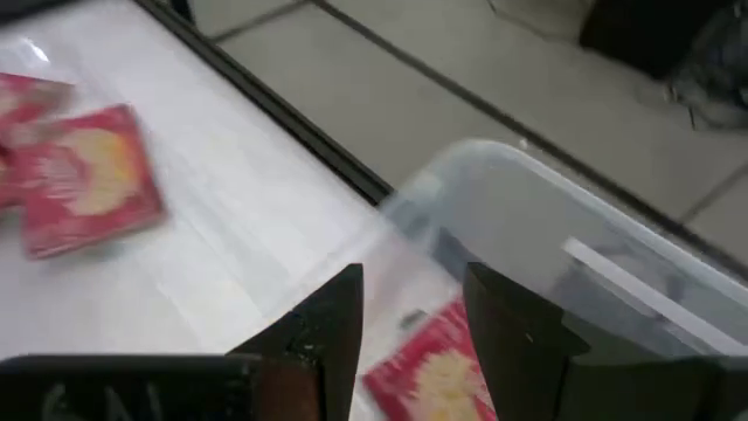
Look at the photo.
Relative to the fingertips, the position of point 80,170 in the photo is higher.
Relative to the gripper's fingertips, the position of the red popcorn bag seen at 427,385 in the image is lower.
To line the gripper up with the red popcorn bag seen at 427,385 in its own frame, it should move 0.023 m right and 0.138 m down.
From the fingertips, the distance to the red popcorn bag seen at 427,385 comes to 0.170 m.
